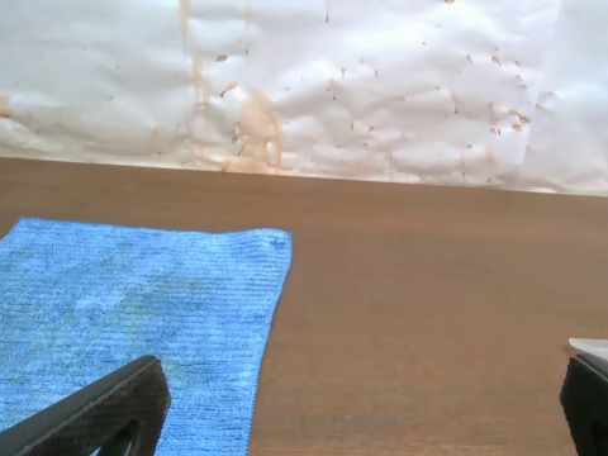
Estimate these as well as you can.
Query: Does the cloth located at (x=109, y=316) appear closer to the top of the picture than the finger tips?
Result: yes
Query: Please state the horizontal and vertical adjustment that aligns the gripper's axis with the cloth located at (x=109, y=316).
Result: 215 millimetres left / 140 millimetres down
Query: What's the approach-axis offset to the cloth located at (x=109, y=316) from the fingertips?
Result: 185 millimetres
